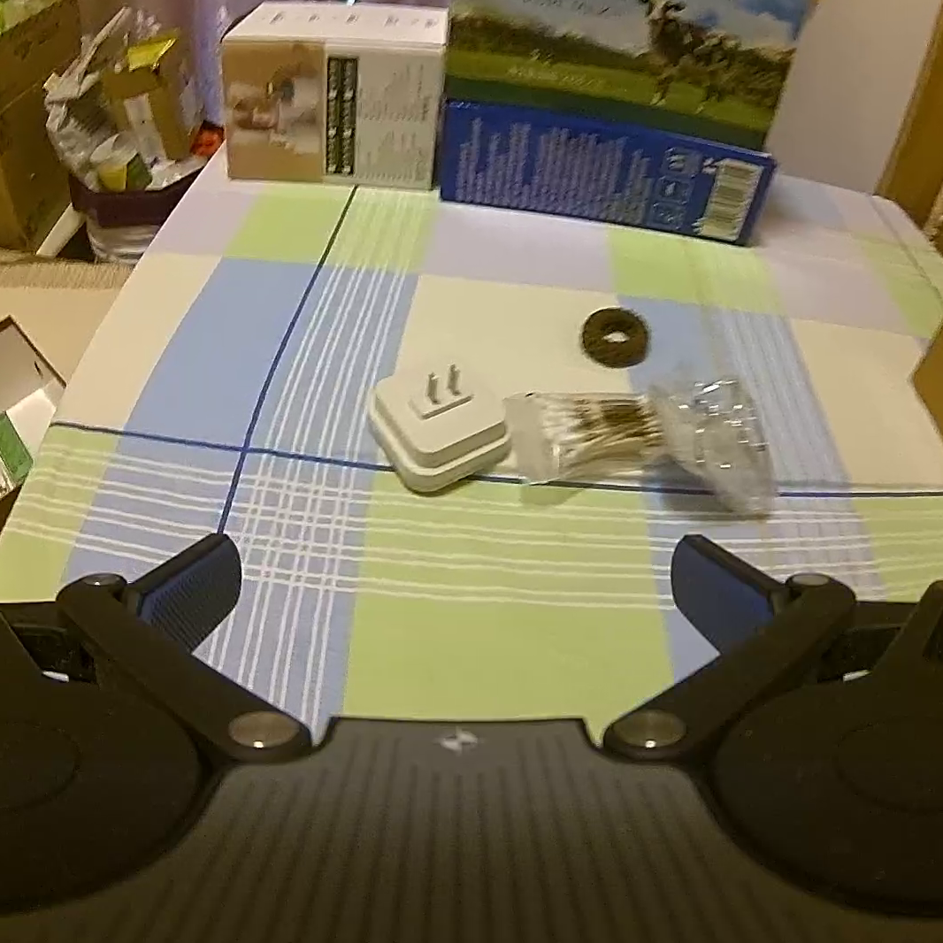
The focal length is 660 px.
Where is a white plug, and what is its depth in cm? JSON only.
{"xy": [439, 424], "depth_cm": 33.2}
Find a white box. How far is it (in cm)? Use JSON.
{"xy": [331, 88], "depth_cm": 48.2}
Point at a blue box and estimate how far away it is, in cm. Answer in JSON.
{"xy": [502, 157], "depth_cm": 51.0}
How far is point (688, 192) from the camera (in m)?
0.516
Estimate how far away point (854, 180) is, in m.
0.757
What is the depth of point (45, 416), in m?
0.625
